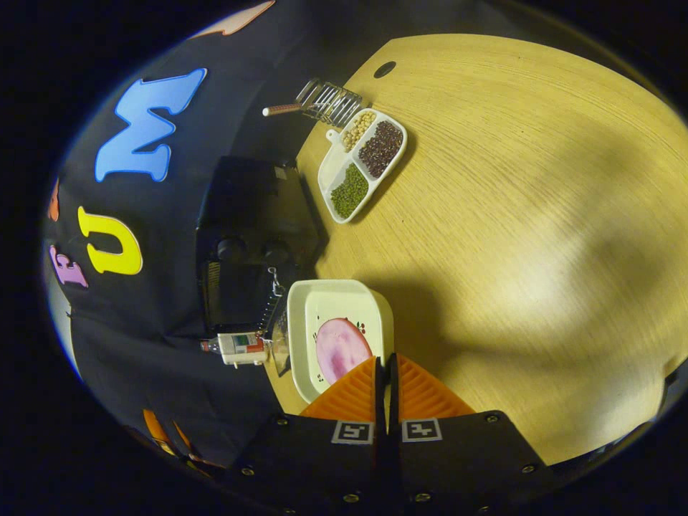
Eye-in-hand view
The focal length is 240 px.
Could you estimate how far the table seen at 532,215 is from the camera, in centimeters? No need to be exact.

11

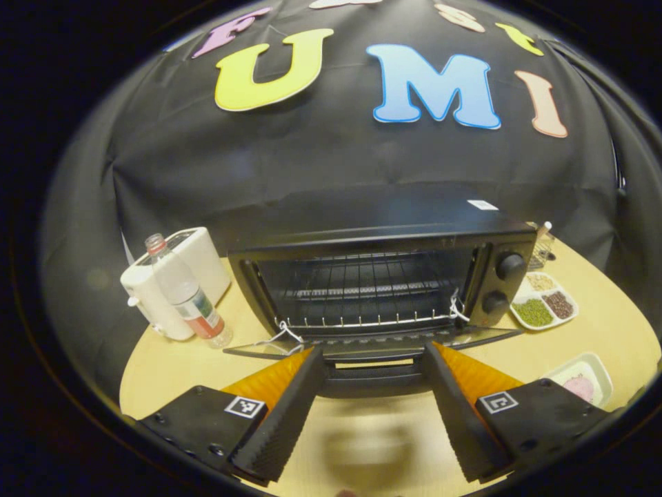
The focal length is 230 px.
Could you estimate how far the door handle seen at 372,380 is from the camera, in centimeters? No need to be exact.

13

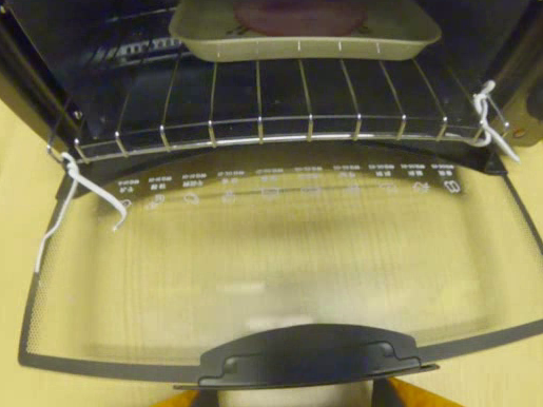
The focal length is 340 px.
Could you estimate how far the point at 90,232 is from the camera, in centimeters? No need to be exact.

21

